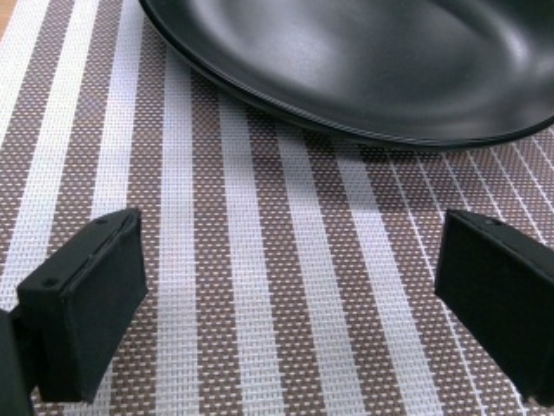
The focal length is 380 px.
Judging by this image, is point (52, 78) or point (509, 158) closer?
point (52, 78)

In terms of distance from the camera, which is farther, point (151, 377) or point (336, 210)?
point (336, 210)

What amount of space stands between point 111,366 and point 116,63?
0.125m

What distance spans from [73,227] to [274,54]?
0.120 meters

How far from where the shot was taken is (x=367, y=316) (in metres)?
0.119

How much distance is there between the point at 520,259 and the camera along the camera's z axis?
0.073 metres

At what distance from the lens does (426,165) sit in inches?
6.25

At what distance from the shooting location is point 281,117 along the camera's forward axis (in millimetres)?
128

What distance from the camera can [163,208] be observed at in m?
0.126

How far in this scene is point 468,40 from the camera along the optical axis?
203mm

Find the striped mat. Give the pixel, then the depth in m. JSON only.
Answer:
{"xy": [238, 286], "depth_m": 0.116}

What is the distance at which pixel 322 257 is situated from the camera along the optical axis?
0.417ft

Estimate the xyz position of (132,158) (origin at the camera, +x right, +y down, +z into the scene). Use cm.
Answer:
(-5.3, -1.8, 13.5)

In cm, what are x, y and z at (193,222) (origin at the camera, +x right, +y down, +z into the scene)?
(-2.8, 0.5, 12.6)

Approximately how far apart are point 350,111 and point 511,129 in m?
0.059

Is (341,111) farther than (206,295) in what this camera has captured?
Yes

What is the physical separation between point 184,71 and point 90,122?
0.047m

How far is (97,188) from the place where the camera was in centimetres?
12.6
